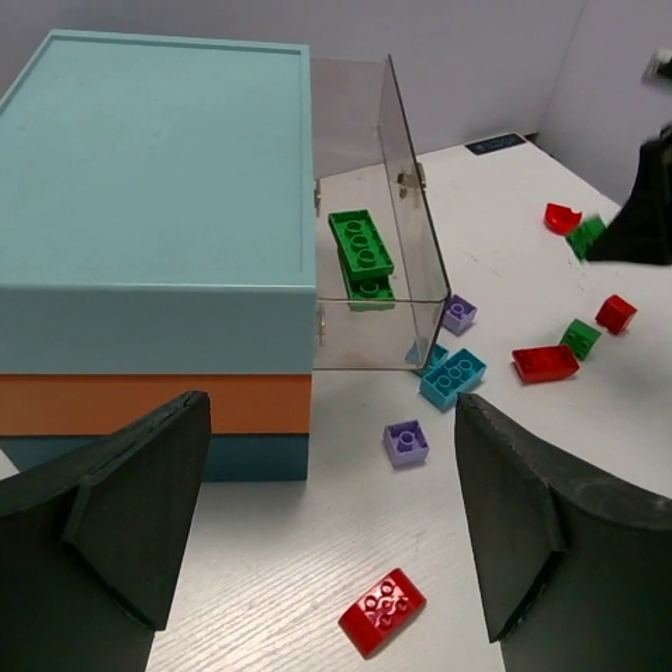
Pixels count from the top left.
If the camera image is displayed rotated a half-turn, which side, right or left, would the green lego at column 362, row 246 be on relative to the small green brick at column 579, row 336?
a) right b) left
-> a
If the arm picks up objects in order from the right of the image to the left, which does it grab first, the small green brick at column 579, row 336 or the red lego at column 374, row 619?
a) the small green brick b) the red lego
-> a
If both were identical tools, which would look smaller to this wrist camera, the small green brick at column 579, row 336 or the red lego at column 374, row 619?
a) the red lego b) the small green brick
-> b
